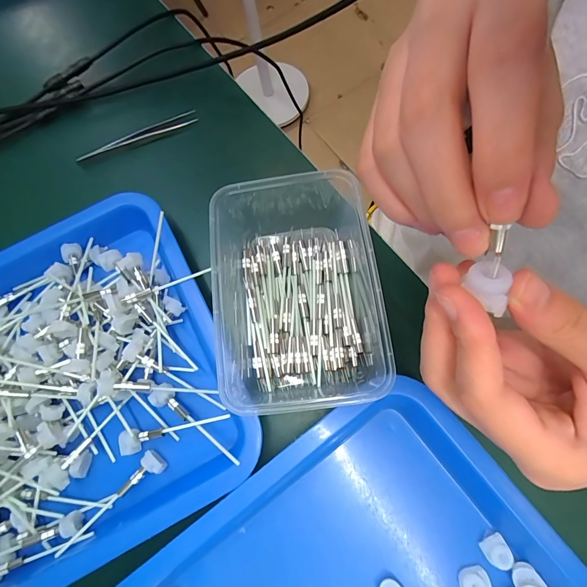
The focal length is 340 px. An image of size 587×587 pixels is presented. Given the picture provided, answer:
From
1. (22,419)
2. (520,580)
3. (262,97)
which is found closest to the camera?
(520,580)

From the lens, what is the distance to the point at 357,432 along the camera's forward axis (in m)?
0.26

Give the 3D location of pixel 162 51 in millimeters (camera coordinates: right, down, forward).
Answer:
(-145, -268, 373)

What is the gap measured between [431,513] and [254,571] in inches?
5.25

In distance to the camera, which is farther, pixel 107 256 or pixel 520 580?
pixel 107 256

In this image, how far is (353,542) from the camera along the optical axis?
240 millimetres

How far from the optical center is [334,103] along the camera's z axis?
1.29 m

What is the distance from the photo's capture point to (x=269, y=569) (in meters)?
0.24

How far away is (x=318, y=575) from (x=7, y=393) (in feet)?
0.86

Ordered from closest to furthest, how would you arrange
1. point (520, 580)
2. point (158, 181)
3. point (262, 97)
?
point (520, 580), point (158, 181), point (262, 97)

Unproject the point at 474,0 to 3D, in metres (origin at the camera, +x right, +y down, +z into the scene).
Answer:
(0.054, -0.087, 0.100)

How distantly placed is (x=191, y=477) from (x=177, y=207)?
260 mm

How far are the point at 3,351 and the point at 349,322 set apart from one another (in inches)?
11.41

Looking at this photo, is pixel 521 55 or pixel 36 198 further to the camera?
pixel 36 198

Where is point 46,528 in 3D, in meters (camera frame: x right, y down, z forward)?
(-0.187, 0.178, 0.255)

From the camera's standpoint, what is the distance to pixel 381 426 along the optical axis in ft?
0.84

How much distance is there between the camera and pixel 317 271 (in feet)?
0.93

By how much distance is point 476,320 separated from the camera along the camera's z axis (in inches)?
4.20

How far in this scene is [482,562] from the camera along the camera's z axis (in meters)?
0.23

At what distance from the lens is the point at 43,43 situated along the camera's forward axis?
0.43 meters

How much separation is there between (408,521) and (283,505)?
0.09 meters

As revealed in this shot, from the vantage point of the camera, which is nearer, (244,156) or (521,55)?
(521,55)

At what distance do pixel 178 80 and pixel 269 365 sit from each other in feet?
1.04
